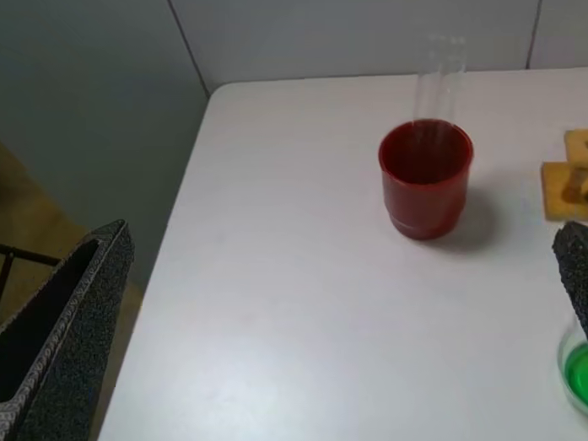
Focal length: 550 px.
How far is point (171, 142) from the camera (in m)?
0.853
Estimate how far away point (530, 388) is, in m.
0.440
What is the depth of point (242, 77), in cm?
71.3
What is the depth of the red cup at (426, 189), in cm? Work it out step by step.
Real span ≈ 11.1 cm
Opposite edges: (426, 120), (426, 239)
Span in pixels = 239 − 120 = 119 px
Distance from the camera = focal length × real span ÷ span in pixels = 550 × 11.1 ÷ 119 = 51.3 cm
